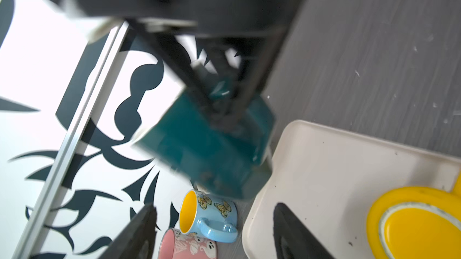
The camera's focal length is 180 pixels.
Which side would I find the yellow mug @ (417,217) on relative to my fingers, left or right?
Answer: Right.
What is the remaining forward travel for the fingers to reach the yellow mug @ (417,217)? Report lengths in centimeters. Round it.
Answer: 3 centimeters.
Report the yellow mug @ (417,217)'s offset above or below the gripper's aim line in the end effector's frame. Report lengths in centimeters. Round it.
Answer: Down: 4 centimeters.
